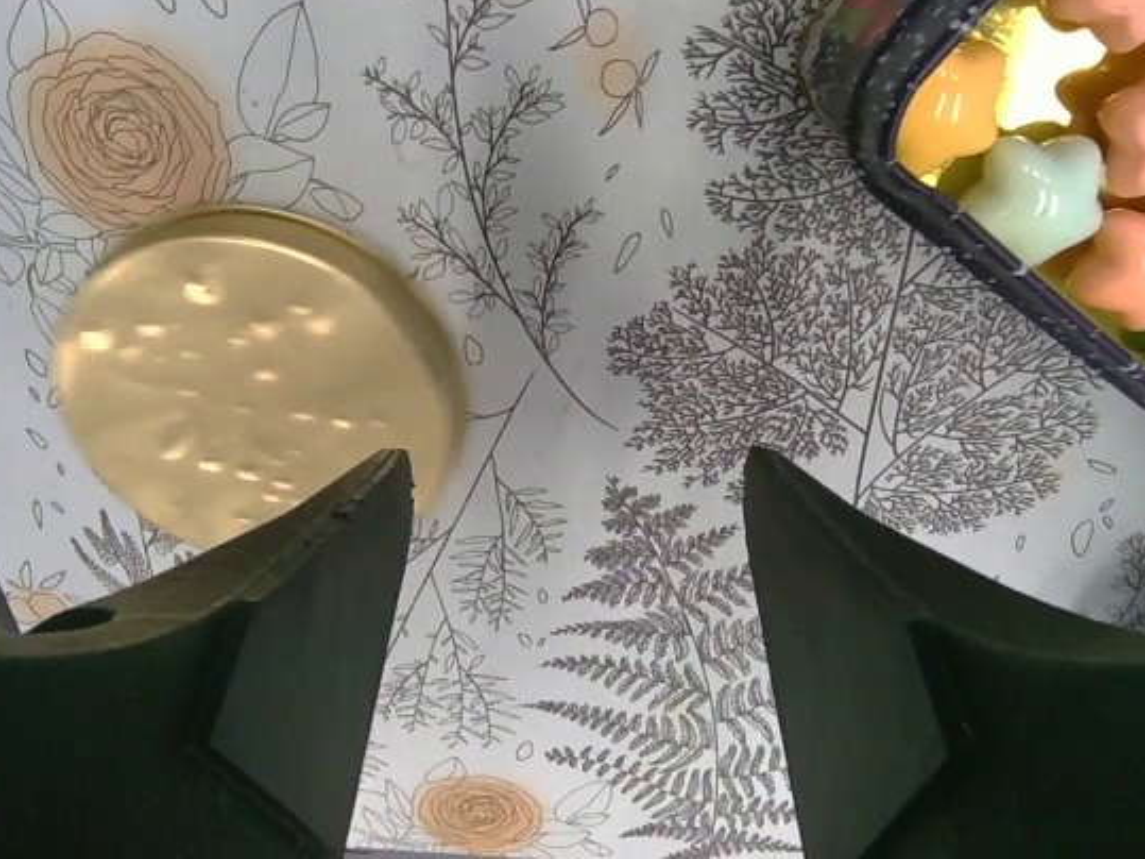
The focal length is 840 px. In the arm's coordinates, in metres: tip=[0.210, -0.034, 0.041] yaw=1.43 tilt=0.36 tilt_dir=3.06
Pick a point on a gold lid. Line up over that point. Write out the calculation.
Gold lid: pixel (241, 354)
Where the gripper would land: (582, 375)
Offset right in the image ≈ -0.068 m
Offset up in the image ≈ 0.010 m
Image right, in the arm's axes = (cos(yaw), sin(yaw)) = (cos(1.43), sin(1.43)) = (0.140, 0.990)
Image up, in the arm's axes = (-sin(yaw), cos(yaw)) = (-0.990, 0.140)
Move = offset right · image right + offset up · image up = -0.068 · (0.140, 0.990) + 0.010 · (-0.990, 0.140) = (-0.019, -0.066) m
New position = tip + move = (0.210, -0.034) + (-0.019, -0.066) = (0.191, -0.100) m
Distance to move = √((-0.019)² + (-0.066)²) = 0.069 m
Lined up already (within 0.02 m)? 0.069 ≥ 0.02, so no
